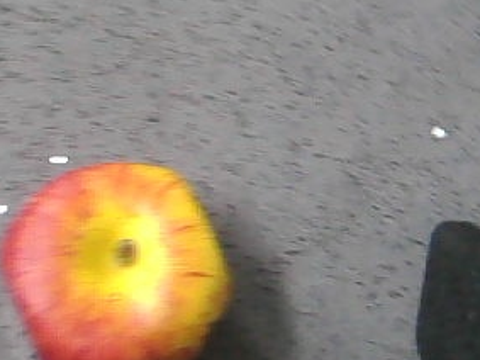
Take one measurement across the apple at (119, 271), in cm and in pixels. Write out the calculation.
Physical size ≈ 6.1 cm
Opposite edges: (18, 313), (214, 233)
Size in the image = √((214 - 18)² + (313 - 233)²) = 212 px
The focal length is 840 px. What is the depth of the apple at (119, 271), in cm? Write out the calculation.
Depth = focal length × physical size / size in the image = 840 × 6.1 / 212 = 24.2 cm
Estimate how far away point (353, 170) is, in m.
0.330
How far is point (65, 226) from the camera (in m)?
0.240
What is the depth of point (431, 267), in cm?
11.2
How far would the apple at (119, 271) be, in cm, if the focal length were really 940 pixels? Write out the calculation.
Depth = focal length × physical size / size in the image = 940 × 6.1 / 212 = 27.0 cm
